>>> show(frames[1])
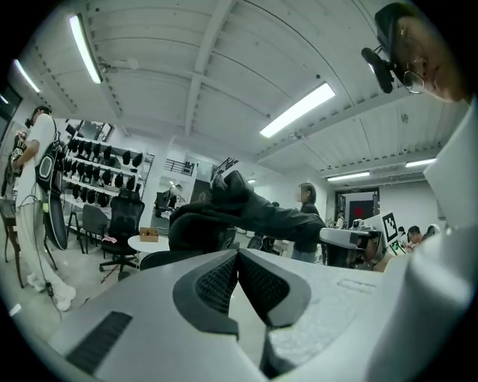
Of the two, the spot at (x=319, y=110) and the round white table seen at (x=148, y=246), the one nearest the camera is the round white table seen at (x=148, y=246).
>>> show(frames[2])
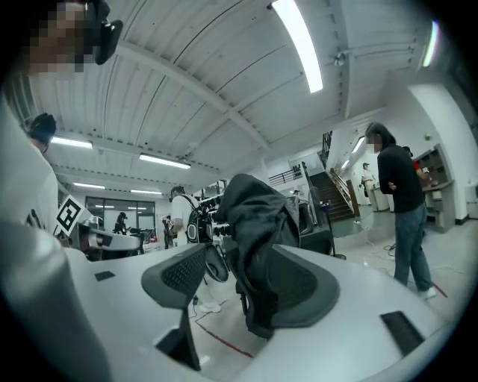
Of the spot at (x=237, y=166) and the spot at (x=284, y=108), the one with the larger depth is the spot at (x=237, y=166).
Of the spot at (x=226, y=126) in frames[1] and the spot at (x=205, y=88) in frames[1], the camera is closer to the spot at (x=205, y=88) in frames[1].
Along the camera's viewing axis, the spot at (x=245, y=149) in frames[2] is 10.2 feet out.
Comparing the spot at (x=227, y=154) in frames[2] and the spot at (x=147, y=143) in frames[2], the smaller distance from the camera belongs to the spot at (x=147, y=143) in frames[2].
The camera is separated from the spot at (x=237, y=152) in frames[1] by 10.3 feet.
